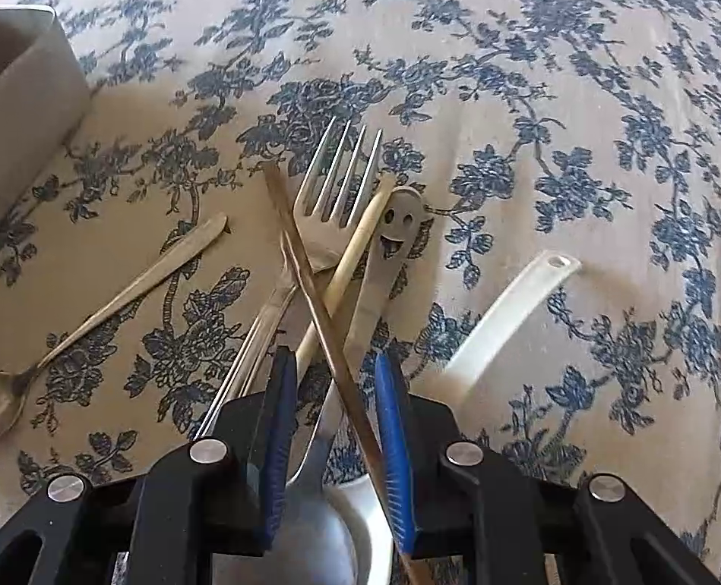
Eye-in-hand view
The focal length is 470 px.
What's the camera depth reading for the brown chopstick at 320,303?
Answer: 6.1 in.
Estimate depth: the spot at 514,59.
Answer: 8.7 in.
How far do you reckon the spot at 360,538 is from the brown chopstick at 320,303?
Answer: 3.0 in.
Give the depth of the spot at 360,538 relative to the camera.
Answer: 4.8 in.
